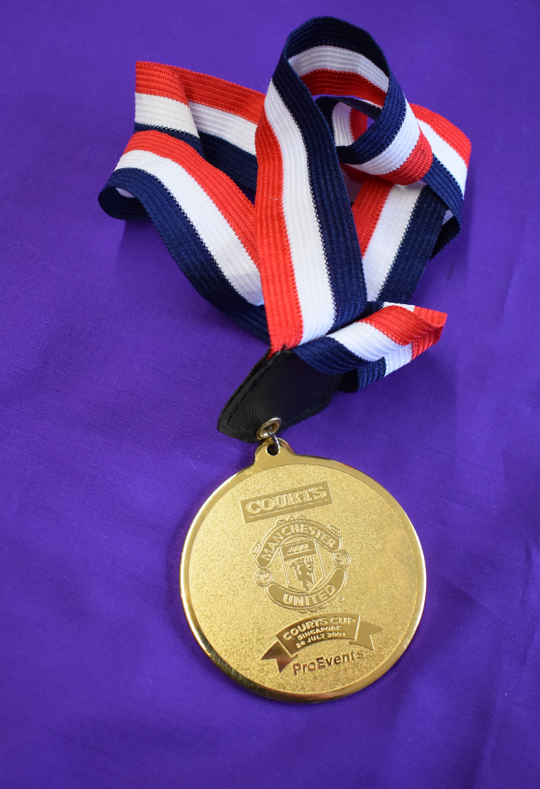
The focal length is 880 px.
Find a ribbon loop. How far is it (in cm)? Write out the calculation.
Location: (302, 197)
Edge pixels: (137, 65), (444, 317)
Size in the image = sqrt((444 - 137)^2 + (317 - 65)^2) = 397 px
True size: about 11.2 cm
Distance = focal length * true size / size in the image = 880 * 11.2 / 397 = 24.8 cm
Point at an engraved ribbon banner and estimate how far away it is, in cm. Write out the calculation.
Location: (318, 635)
Edge pixels: (262, 655), (381, 627)
Size in the image = sqrt((381 - 262)^2 + (655 - 627)^2) = 122 px
True size: about 3.0 cm
Distance = focal length * true size / size in the image = 880 * 3.0 / 122 = 21.6 cm
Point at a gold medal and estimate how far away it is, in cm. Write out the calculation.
Location: (301, 577)
Edge pixels: (261, 427), (346, 693)
Size in the image = sqrt((346 - 261)^2 + (693 - 427)^2) = 279 px
True size: about 7.0 cm
Distance = focal length * true size / size in the image = 880 * 7.0 / 279 = 22.1 cm
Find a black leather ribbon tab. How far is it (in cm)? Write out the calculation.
Location: (276, 396)
Edge pixels: (217, 423), (341, 376)
Size in the image = sqrt((341 - 217)^2 + (423 - 376)^2) = 133 px
True size: about 3.5 cm
Distance = focal length * true size / size in the image = 880 * 3.5 / 133 = 23.2 cm
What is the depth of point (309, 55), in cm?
25.4
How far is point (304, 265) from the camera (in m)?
0.238
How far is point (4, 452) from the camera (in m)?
0.232
